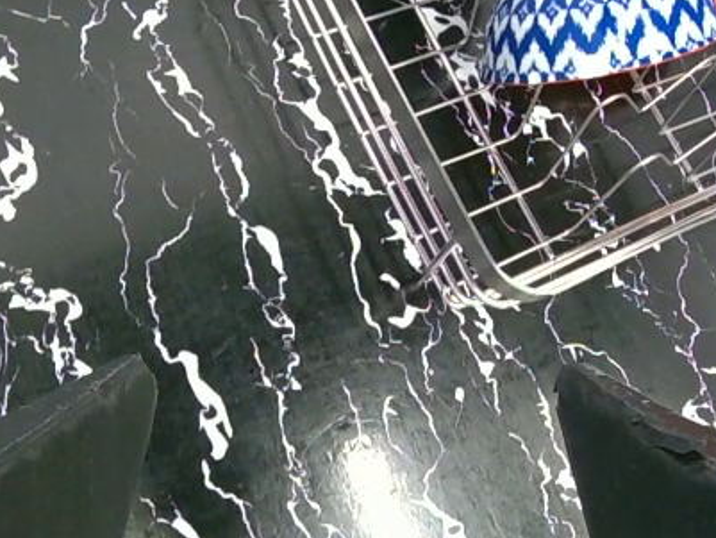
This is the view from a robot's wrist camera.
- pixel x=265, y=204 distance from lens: 36 cm
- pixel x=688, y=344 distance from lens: 39 cm
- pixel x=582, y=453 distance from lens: 13 cm
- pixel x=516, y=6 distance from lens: 32 cm
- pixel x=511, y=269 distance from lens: 38 cm
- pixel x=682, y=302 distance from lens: 40 cm
